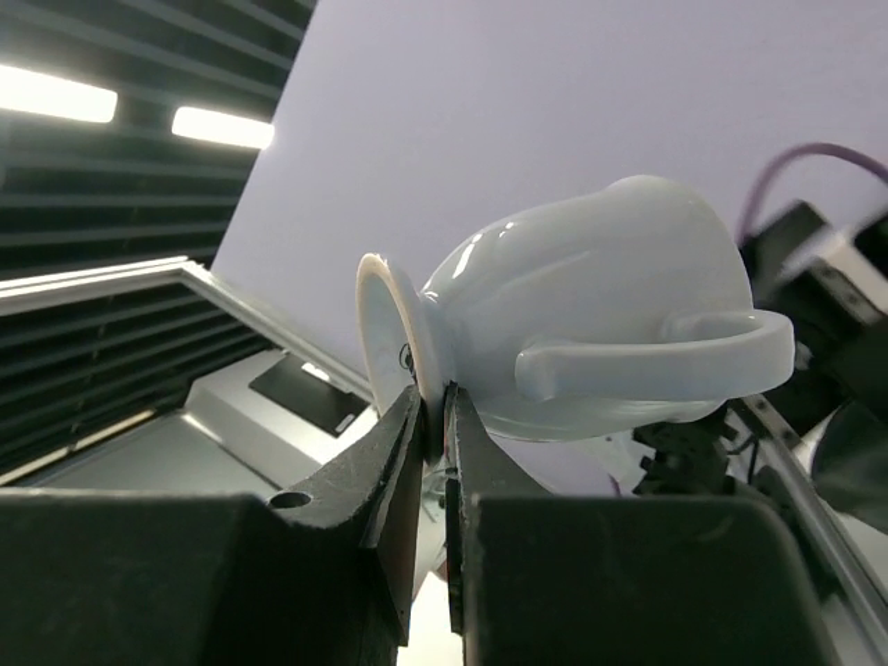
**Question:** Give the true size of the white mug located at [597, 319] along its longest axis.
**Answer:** About 12.6 centimetres.

